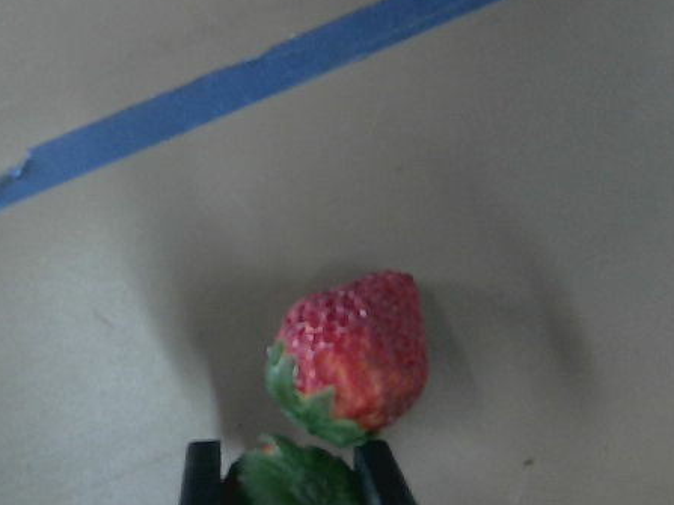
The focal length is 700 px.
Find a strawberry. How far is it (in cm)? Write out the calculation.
Position in the image: (347, 355)
Opposite edges: (270, 391), (424, 338)
Apparent size = √((424 - 270)² + (391 - 338)²) = 163 px
Real size ≈ 3.5 cm
Depth = focal length · real size / apparent size = 700 · 3.5 / 163 = 15.0 cm
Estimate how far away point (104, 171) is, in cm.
16.1
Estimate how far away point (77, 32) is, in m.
0.156
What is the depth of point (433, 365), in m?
0.165
